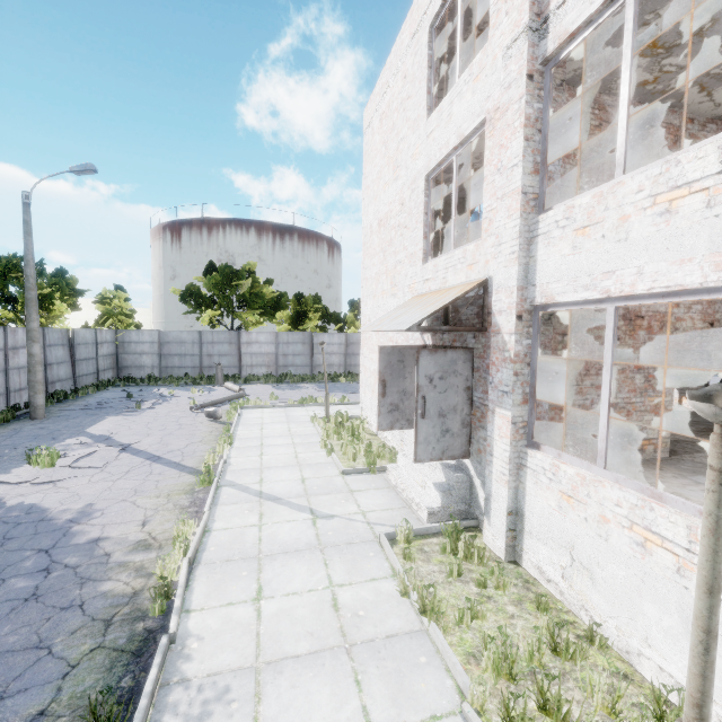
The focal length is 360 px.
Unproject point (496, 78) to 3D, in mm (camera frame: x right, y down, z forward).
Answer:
(2352, -4890, 6246)

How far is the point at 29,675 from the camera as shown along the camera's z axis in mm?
3805

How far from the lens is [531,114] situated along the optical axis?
5.34m

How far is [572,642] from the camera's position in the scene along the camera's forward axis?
396 cm

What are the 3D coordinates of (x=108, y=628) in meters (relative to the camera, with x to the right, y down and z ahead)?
(-3.08, 3.27, 4.41)

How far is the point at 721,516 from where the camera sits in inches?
77.4

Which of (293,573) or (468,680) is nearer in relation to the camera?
(468,680)

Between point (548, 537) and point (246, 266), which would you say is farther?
point (246, 266)

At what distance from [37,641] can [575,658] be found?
20.2 ft

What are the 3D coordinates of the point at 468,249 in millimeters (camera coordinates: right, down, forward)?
(2130, -2197, 7137)

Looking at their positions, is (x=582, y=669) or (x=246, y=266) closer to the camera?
(x=582, y=669)

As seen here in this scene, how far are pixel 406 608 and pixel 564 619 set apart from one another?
79.4 inches

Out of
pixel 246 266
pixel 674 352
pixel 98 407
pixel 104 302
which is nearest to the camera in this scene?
pixel 674 352

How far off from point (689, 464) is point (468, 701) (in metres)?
6.50

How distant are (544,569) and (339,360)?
87.0ft

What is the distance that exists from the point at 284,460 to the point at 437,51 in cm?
1132

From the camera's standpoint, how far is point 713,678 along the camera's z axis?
2029 millimetres

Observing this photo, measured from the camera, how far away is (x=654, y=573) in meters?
3.77

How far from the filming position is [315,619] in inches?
181

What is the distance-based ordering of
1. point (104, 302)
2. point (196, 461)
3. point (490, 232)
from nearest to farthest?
point (490, 232) → point (196, 461) → point (104, 302)

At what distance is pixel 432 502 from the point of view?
7195 millimetres

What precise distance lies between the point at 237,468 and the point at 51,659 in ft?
18.6

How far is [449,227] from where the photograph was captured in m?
12.3
